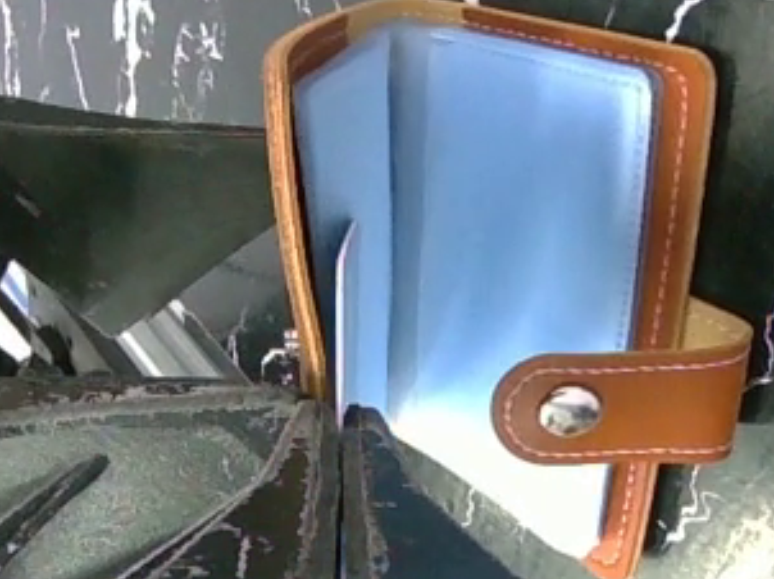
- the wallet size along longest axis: 10.7 centimetres
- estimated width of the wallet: 6.6 centimetres
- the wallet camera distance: 18.2 centimetres
